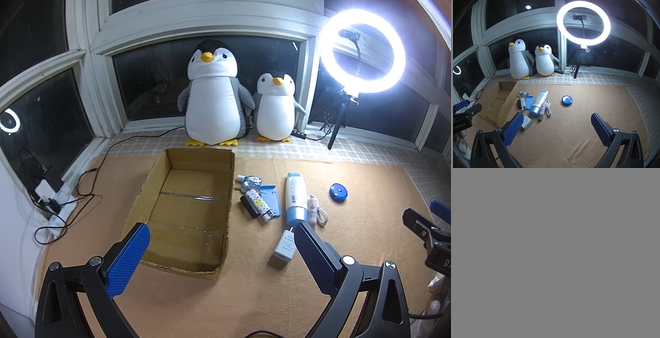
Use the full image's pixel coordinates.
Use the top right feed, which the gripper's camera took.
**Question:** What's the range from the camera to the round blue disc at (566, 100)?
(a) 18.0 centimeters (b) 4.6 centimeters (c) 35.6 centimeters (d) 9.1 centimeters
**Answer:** (c) 35.6 centimeters

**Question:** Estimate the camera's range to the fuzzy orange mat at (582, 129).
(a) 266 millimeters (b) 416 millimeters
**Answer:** (a) 266 millimeters

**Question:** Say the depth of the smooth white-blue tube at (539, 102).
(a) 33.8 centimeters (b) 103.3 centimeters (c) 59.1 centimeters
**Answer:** (a) 33.8 centimeters

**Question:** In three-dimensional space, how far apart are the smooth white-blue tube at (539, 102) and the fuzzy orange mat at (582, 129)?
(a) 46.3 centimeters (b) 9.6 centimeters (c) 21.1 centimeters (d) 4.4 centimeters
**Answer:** (c) 21.1 centimeters

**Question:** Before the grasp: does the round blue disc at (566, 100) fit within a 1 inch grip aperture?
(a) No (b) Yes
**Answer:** (a) No

